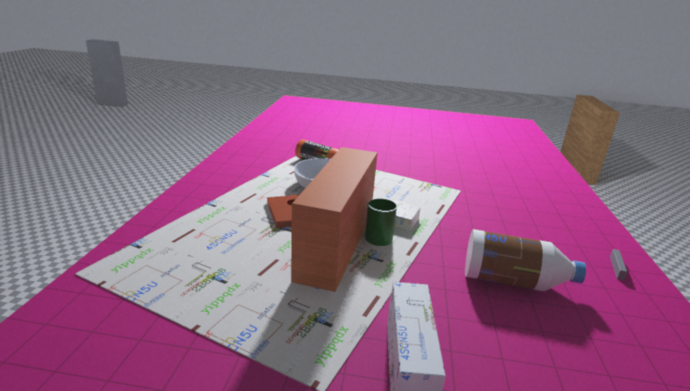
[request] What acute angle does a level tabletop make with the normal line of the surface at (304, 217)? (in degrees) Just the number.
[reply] 0
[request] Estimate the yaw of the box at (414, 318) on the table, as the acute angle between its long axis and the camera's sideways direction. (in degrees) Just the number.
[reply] 87
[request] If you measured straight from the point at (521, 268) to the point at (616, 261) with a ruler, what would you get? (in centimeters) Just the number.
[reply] 20.6
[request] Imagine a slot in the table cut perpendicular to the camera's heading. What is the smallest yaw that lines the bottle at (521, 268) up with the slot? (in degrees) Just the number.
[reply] 14
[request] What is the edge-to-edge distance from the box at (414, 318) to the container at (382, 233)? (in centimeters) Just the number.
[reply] 18.2
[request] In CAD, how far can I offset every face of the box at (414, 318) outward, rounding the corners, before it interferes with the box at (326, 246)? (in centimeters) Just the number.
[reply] 8.8
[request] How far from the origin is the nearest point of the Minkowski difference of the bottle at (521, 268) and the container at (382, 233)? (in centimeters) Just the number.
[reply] 11.7
